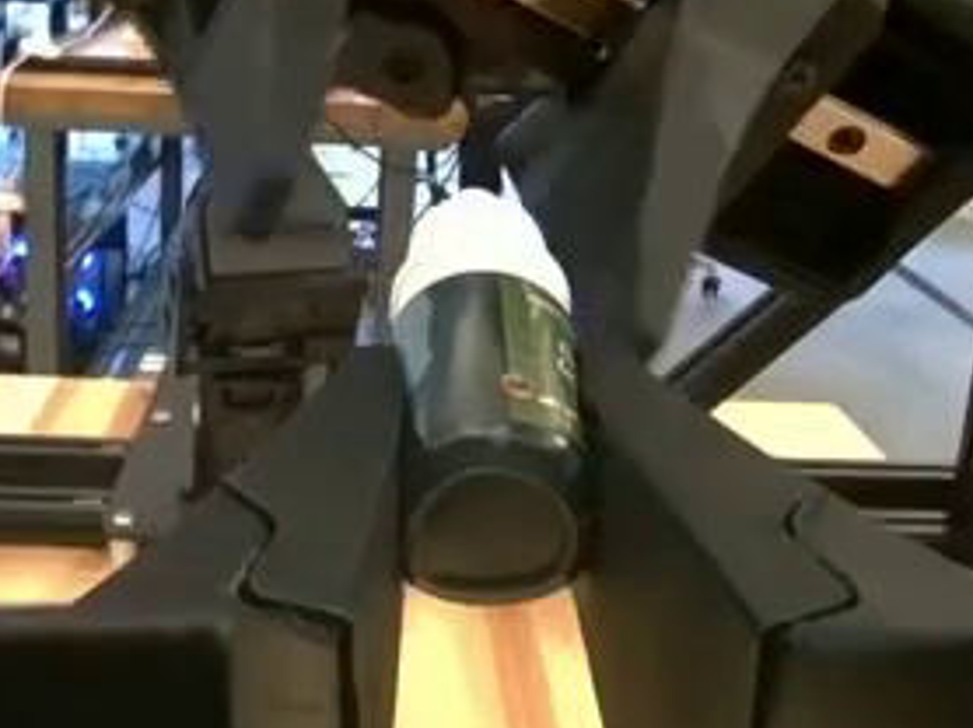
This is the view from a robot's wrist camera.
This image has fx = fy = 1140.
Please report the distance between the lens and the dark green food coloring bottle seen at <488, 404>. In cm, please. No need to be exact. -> 9 cm
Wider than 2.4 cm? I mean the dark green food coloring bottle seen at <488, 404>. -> no
